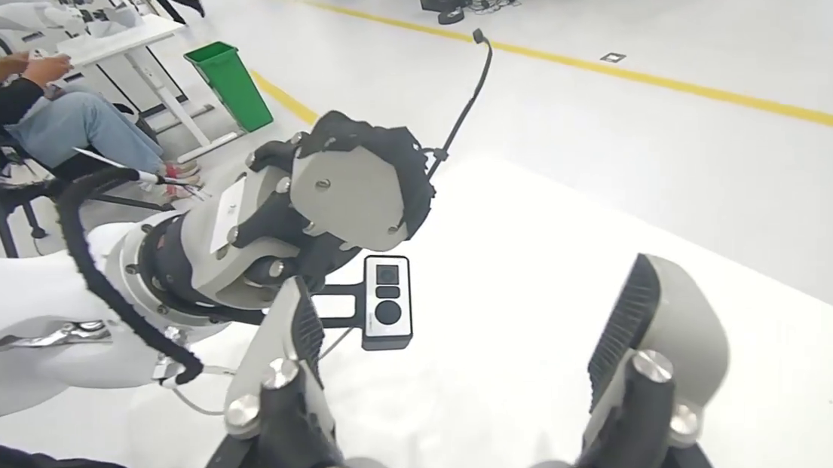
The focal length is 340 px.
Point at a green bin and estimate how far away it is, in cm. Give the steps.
Position in the image: (217, 62)
Edges: (218, 96), (247, 72)
Size in the image = √((247 - 218)² + (96 - 72)²) = 38 px
Physical size ≈ 22.7 cm
Depth = focal length · physical size / size in the image = 340 · 22.7 / 38 = 203.1 cm
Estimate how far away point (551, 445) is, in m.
0.291
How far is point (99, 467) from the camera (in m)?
0.653
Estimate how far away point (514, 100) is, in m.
2.035
